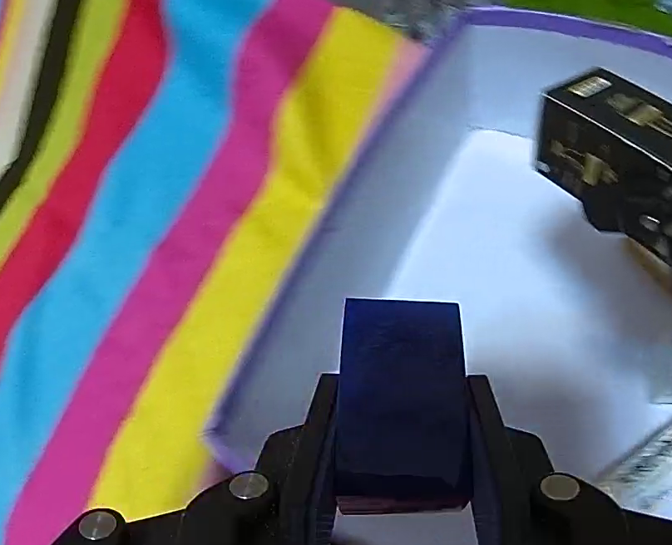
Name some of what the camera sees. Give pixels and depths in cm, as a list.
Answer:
- small dark blue box (399, 393): 10.3 cm
- striped cloth (75, 220): 28.3 cm
- black box (617, 144): 13.7 cm

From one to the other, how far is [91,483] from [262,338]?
109 millimetres

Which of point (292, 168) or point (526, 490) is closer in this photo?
point (526, 490)

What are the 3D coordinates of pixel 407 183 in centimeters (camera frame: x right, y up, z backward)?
(4.2, 5.3, -29.9)

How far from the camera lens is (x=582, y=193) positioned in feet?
0.520

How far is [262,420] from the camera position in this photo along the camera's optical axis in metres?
0.220

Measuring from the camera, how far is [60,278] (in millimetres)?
265

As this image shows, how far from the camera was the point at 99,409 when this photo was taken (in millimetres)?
219

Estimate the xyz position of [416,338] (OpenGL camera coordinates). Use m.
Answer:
(0.017, -0.014, -0.108)

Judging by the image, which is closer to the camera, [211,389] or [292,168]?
[211,389]

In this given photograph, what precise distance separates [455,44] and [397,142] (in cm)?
8.1

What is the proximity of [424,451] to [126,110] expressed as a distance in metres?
0.289

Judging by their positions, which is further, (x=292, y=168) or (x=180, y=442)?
(x=292, y=168)

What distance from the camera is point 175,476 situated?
197 millimetres

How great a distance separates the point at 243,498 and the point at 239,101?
229 mm

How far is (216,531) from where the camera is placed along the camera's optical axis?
68mm

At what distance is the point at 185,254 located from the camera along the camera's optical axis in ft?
0.816

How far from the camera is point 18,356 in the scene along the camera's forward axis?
0.808ft
